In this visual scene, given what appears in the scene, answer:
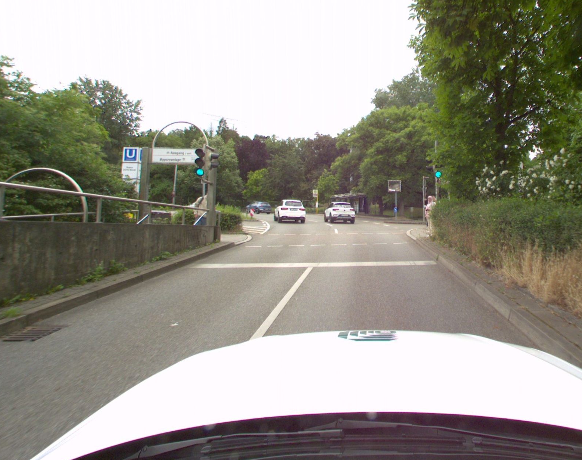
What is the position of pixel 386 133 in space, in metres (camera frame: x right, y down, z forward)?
(9.17, -9.04, 32.19)

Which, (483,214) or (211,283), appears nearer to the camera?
(483,214)

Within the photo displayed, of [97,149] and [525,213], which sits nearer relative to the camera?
[525,213]

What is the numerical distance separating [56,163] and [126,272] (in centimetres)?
439

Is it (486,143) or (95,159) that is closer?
(486,143)

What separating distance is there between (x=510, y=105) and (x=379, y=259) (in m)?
5.23

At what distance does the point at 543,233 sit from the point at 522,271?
61 cm

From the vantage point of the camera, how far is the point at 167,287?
6.93 m

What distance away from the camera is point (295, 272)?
7.67 m

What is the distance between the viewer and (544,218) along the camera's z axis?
438cm

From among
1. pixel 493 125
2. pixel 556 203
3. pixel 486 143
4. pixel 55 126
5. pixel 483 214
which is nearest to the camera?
pixel 556 203

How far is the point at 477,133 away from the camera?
337 inches

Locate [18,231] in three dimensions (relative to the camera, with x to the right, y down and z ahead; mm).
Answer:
(-3554, -19, 5689)

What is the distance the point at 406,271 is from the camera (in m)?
7.24

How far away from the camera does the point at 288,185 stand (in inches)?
2303

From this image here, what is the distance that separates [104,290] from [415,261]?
6.09 meters

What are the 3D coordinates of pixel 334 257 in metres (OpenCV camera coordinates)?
(1.20, 0.71, 9.35)

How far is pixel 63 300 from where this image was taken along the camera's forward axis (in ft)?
19.2

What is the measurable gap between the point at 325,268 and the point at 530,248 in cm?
420

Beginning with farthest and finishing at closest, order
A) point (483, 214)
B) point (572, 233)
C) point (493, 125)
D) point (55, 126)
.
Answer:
point (55, 126) → point (493, 125) → point (483, 214) → point (572, 233)

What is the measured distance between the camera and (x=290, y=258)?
31.2ft

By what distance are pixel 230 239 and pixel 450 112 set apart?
29.2 ft

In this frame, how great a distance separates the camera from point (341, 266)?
26.3 ft
